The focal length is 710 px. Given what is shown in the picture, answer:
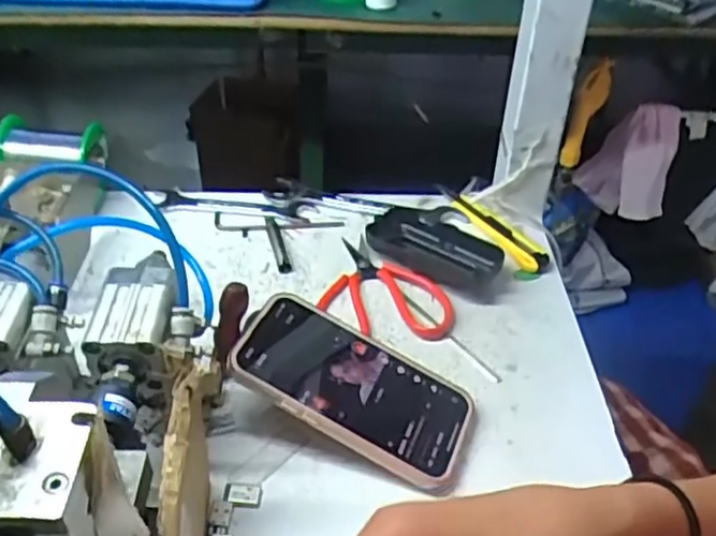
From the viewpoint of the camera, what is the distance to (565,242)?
37.94 inches

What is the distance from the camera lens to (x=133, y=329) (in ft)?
1.222

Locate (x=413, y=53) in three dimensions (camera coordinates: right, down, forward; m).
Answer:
(0.051, -0.197, 0.649)

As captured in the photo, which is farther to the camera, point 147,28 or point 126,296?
point 147,28

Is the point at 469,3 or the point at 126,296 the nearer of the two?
the point at 126,296

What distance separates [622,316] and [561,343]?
23.65 inches

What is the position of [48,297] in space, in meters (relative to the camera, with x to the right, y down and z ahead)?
(-0.173, 0.017, 0.394)

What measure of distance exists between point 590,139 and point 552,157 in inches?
13.89

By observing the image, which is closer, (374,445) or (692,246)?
(374,445)

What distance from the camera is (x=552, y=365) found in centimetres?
50.0

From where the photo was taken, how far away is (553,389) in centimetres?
48.5

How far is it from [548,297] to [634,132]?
0.416m

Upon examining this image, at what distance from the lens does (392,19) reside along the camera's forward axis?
0.639m

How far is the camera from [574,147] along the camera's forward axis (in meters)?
0.859

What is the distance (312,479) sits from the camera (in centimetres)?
43.0

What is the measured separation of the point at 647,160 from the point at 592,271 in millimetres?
212

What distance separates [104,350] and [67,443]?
154mm

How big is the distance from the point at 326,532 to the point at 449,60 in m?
0.452

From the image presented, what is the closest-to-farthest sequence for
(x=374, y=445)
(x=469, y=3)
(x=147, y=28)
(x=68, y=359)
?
(x=68, y=359)
(x=374, y=445)
(x=147, y=28)
(x=469, y=3)

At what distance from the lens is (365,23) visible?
0.640m

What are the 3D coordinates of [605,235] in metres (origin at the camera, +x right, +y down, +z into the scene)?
(0.381, -0.050, 1.094)

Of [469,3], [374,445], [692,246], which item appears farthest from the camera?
[692,246]

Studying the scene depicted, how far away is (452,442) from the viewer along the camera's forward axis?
432mm
